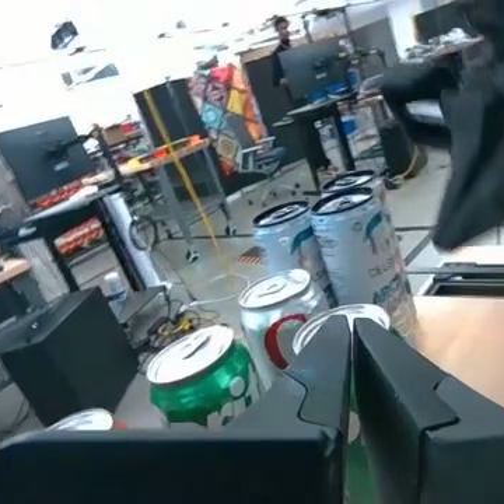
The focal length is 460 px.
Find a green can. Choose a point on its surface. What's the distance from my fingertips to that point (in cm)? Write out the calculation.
Where the fingertips would meet: pixel (351, 335), depth: about 11.0 cm
Green can: pixel (200, 371), depth: about 25.6 cm
Forward = object depth - fingertip depth = 25.6 - 11.0 = 14.6 cm
Right of the fingertips: about -7.1 cm
Down from the fingertips: about 4.6 cm
Straight-line distance = sqrt(forward^2 + right^2 + down^2) = sqrt(14.6^2 + (-7.1)^2 + 4.6^2) = 16.9 cm
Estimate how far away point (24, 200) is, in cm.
271.3
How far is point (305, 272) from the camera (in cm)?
33.6
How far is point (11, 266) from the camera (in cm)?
234.8
